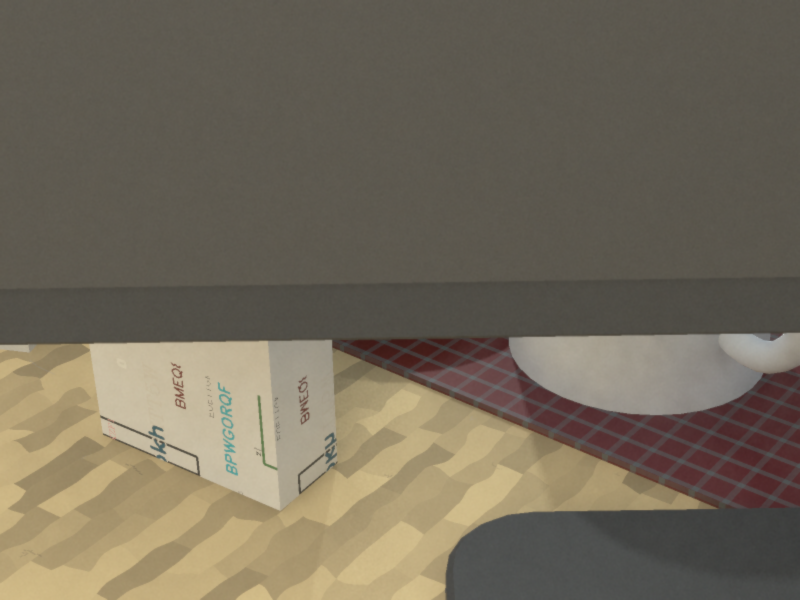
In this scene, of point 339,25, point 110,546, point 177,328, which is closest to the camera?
point 339,25

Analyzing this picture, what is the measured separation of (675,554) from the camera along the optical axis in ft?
1.081

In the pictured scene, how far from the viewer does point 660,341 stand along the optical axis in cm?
38.8

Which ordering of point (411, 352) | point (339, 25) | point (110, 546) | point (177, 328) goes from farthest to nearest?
point (411, 352)
point (110, 546)
point (177, 328)
point (339, 25)

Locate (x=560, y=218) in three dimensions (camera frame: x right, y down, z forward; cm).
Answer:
(2.7, -1.4, 20.8)

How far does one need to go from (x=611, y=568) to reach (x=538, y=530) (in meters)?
0.024

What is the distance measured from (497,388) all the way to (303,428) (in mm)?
82

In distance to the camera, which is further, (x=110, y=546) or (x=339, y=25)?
(x=110, y=546)

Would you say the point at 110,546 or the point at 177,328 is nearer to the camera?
the point at 177,328

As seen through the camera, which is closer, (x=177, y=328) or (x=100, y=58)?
(x=100, y=58)

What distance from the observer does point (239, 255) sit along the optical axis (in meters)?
0.210

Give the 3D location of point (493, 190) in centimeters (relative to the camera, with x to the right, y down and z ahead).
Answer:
(1.5, -1.8, 20.5)

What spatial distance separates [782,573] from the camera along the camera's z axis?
1.057 feet

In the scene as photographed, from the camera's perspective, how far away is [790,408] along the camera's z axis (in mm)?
403

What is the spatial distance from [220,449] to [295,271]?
166 mm

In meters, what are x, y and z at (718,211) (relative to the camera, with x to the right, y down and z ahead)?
(0.053, -0.015, 0.207)

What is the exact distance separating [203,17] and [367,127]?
3.1 centimetres

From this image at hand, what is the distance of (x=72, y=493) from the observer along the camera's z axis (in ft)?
1.223

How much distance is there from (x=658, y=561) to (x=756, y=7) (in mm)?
178

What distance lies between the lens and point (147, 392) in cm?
37.6

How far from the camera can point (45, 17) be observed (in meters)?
0.191

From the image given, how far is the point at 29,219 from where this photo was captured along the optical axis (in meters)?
0.207

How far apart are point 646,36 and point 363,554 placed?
0.196 m
